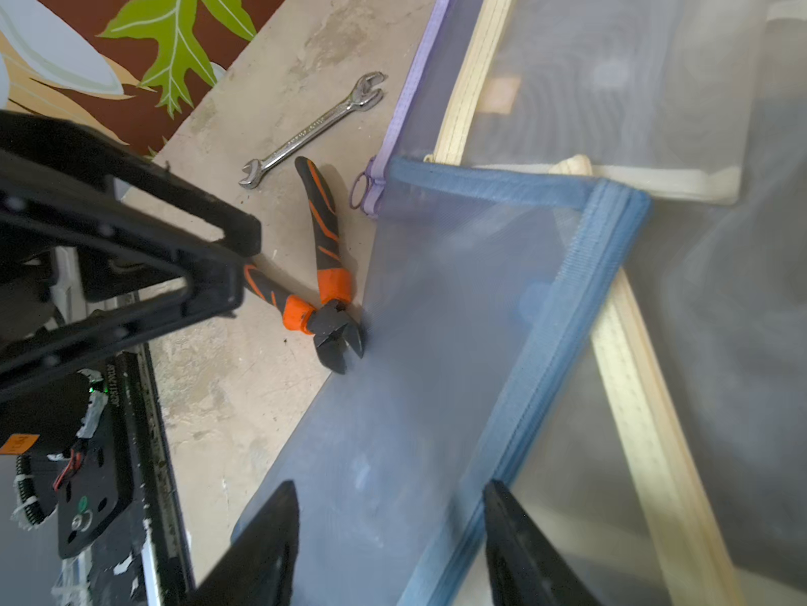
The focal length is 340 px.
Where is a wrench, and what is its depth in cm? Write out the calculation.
Pixel: (365, 96)
Endpoints: (242, 185), (385, 78)
Size in pixels = √((385 − 242)² + (185 − 78)²) = 179 px
True size ≈ 14.8 cm
Distance = focal length × true size ÷ size in pixels = 340 × 14.8 ÷ 179 = 28.1 cm
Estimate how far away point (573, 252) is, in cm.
11.2
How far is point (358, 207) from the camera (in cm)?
23.9
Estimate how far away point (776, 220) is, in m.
0.117
